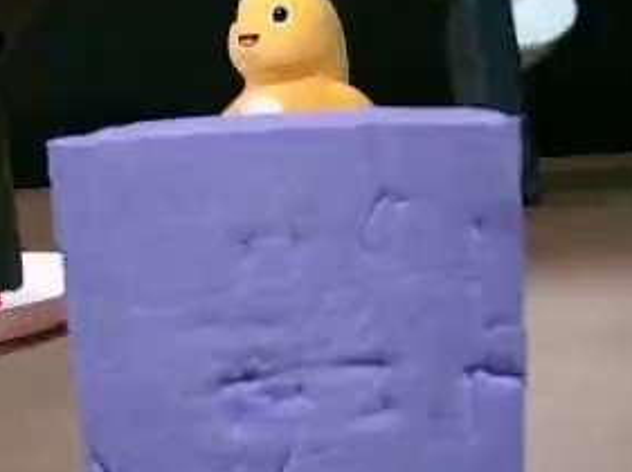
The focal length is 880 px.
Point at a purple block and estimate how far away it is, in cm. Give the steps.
Location: (295, 286)
Endpoints: (76, 353), (523, 330)
Span in the image = sqrt((523 - 76)^2 + (353 - 330)^2) = 448 px
Physical span ≈ 5.8 cm
Distance from the camera = focal length * physical span / span in the image = 880 * 5.8 / 448 = 11.4 cm
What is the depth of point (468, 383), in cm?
11.4
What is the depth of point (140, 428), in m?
0.116
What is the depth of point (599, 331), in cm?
43.2
